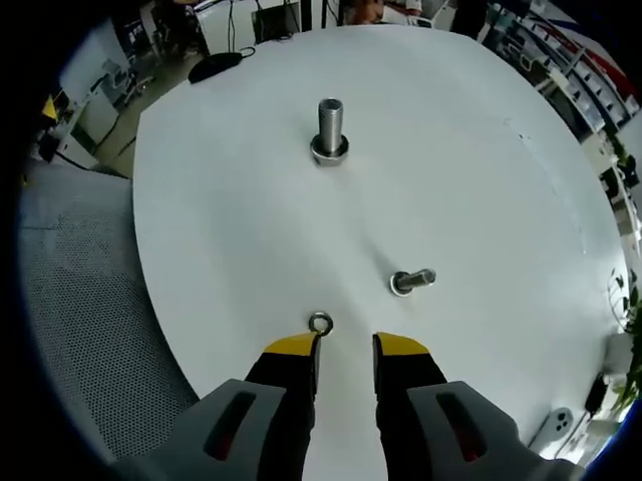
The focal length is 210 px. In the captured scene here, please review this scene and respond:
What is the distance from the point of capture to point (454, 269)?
6.74 inches

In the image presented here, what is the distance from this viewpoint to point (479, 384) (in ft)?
0.46

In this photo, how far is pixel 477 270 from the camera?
0.17 meters

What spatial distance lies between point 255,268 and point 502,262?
0.24 meters

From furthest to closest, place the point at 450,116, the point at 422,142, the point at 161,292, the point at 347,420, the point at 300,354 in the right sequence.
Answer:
the point at 450,116 > the point at 422,142 > the point at 161,292 > the point at 347,420 > the point at 300,354

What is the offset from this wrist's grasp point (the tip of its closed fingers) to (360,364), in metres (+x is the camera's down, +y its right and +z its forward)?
(0.043, 0.009, 0.021)

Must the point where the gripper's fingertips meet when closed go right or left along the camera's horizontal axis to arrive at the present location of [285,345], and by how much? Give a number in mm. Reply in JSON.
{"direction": "left", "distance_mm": 35}

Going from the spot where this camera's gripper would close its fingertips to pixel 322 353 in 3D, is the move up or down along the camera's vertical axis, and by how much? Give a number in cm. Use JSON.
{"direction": "down", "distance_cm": 3.2}

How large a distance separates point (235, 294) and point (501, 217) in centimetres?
28.4

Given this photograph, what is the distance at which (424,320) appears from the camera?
159 millimetres

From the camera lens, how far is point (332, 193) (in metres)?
0.18

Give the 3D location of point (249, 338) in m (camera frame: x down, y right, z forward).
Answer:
(0.079, -0.070, 0.150)

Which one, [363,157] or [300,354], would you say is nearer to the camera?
[300,354]

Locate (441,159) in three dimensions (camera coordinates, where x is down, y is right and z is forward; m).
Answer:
(-0.091, 0.119, 0.203)

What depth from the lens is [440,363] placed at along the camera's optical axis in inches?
5.86

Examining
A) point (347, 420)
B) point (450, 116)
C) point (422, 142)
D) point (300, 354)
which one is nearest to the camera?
point (300, 354)

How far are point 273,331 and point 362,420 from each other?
0.11 metres

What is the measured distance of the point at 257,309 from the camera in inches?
6.18

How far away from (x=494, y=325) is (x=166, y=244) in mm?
344

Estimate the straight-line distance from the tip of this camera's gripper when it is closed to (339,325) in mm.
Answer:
32

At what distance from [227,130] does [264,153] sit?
0.07m

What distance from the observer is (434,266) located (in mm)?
171

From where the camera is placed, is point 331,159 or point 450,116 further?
point 450,116

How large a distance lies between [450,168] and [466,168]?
0.085ft

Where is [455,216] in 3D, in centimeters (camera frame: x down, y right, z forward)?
(-2.4, 11.9, 18.5)

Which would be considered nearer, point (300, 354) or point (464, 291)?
point (300, 354)

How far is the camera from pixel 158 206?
178mm
